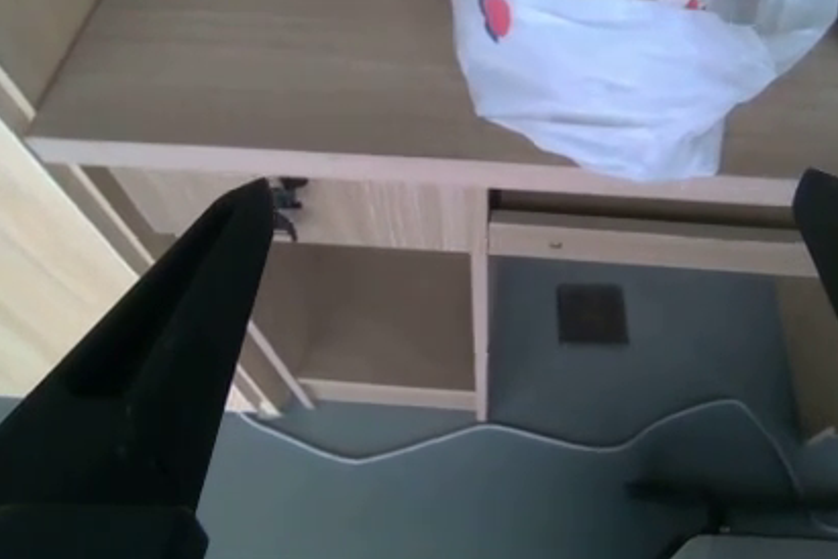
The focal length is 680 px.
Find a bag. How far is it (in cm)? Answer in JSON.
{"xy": [606, 72], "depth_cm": 39.1}
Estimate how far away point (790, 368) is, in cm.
110.8
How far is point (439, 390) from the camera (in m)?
0.97
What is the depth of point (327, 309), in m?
1.03
